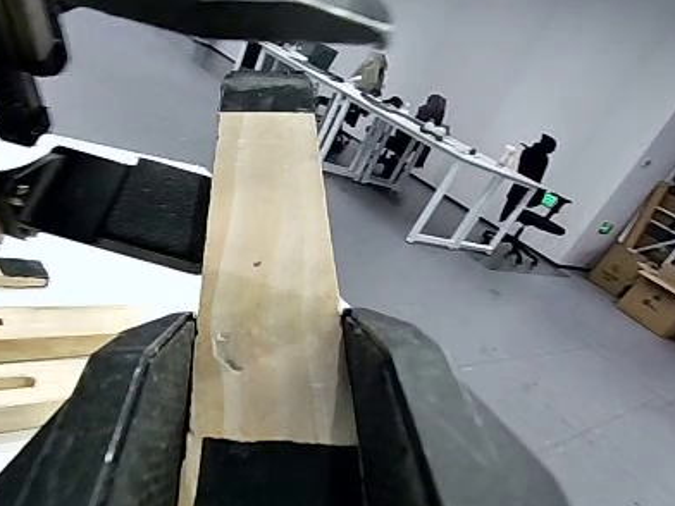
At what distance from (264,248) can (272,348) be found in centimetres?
2.7

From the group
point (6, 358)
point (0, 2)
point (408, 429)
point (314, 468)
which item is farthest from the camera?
point (6, 358)

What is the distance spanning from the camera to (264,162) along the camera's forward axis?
0.450 ft

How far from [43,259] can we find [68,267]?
0.065ft

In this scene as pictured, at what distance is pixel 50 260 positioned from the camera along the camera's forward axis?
411 millimetres

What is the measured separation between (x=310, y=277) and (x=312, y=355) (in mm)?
20

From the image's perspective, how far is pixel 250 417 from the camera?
0.292 feet

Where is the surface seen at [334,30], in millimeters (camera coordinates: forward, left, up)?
(94, 1, 38)

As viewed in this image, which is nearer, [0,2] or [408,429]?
[408,429]

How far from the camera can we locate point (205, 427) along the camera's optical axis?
0.087m

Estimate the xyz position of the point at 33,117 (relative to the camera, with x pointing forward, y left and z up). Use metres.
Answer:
(0.142, 0.086, 0.038)

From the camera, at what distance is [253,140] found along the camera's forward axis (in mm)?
144

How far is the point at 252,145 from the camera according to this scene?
142 millimetres

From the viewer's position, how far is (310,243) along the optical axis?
0.121 metres

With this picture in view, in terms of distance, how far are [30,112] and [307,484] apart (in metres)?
0.126

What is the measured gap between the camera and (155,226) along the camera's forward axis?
14.0cm

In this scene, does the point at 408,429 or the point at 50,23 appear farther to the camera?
the point at 50,23

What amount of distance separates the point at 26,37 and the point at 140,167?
43mm

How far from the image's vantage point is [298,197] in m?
0.130

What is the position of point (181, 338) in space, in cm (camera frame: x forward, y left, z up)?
(8.7, 2.7, -1.5)

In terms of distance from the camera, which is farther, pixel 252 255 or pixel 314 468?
pixel 252 255

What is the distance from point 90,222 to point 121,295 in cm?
30.1

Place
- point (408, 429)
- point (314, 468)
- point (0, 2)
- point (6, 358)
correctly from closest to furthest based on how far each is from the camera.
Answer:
point (408, 429), point (314, 468), point (0, 2), point (6, 358)
